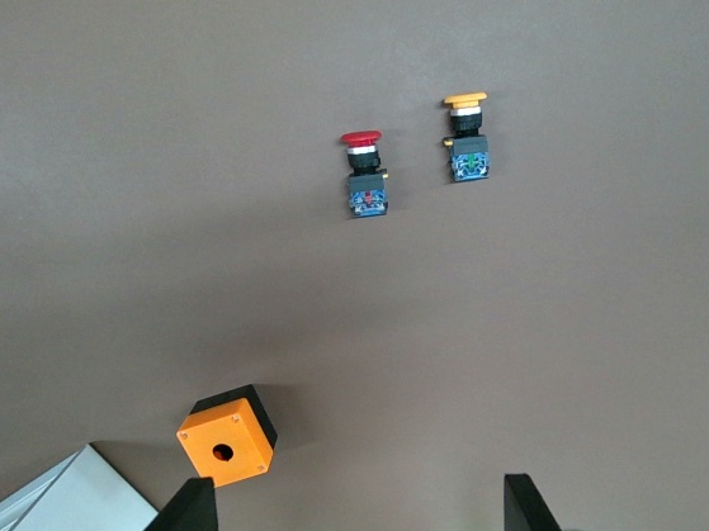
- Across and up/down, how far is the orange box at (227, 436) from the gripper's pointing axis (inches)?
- Left: 6.1 in; down: 4.5 in.
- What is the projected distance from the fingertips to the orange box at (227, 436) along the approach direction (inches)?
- 13.1 in.
